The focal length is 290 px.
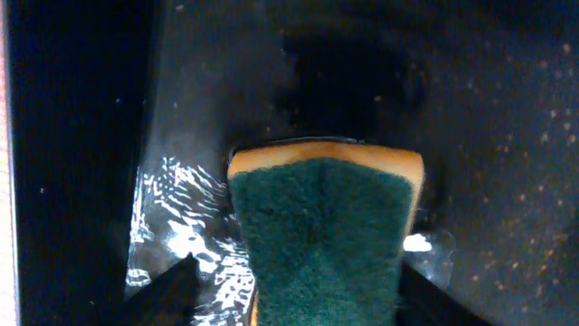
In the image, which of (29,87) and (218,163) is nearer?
(29,87)

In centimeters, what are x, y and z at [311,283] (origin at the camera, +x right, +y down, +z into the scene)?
(0.5, 3.1, 7.6)

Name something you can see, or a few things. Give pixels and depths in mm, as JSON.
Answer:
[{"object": "green-and-yellow sponge", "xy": [326, 217], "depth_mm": 75}]

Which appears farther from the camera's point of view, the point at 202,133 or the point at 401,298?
the point at 202,133

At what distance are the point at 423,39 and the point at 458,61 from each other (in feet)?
0.041

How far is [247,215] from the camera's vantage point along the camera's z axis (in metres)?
0.078

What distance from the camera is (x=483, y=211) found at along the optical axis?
0.100 meters

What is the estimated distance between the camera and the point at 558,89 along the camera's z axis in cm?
8.7

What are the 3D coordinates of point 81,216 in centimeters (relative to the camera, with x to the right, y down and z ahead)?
(-6.3, 1.6, 8.7)

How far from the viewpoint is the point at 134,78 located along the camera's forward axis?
3.63 inches

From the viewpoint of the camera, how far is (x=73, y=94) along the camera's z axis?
73mm

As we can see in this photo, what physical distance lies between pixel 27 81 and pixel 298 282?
3.02 inches

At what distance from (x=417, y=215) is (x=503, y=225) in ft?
0.097

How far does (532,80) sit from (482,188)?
36 millimetres

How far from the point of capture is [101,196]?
0.093 metres

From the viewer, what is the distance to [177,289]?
76mm

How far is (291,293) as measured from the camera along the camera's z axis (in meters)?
0.077
